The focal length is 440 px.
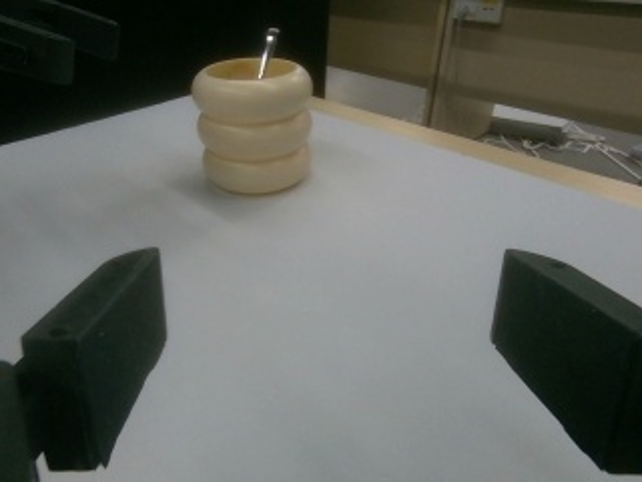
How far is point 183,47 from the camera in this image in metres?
1.05

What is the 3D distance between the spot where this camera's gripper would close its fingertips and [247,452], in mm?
127

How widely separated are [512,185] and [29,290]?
15.94 inches

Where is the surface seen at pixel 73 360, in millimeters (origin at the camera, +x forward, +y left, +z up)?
(61, 36, -18)

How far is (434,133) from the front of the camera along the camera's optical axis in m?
0.58

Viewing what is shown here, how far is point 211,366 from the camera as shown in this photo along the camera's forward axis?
23.4 centimetres

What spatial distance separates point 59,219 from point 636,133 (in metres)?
1.73

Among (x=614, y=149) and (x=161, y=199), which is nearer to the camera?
(x=161, y=199)

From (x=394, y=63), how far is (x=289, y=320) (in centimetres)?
178.4

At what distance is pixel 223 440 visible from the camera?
0.657 ft

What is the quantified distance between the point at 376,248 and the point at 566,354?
0.818 ft

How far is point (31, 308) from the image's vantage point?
265mm

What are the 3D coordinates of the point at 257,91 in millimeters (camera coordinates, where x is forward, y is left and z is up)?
(335, 49, 116)

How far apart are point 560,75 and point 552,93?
0.208 feet

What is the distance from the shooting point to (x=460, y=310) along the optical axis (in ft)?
0.91

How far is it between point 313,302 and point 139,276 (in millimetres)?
200

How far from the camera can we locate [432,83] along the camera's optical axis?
5.660 feet

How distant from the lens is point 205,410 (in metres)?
0.21

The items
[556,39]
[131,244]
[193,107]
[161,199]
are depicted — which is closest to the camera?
[131,244]

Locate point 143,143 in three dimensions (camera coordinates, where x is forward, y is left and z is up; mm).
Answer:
(480, 202, 111)

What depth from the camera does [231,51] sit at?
1169mm

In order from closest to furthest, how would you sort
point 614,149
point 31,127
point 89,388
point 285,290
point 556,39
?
1. point 89,388
2. point 285,290
3. point 31,127
4. point 556,39
5. point 614,149

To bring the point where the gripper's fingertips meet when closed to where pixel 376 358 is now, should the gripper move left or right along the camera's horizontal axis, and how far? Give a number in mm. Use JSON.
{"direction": "right", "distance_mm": 30}

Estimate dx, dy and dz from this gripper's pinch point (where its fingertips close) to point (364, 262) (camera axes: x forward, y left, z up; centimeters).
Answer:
(20.1, -3.0, -0.9)

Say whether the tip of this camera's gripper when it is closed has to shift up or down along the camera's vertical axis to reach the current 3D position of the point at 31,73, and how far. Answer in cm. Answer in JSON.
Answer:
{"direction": "up", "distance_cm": 9.5}

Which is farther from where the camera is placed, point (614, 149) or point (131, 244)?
point (614, 149)

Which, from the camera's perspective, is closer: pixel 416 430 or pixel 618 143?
pixel 416 430
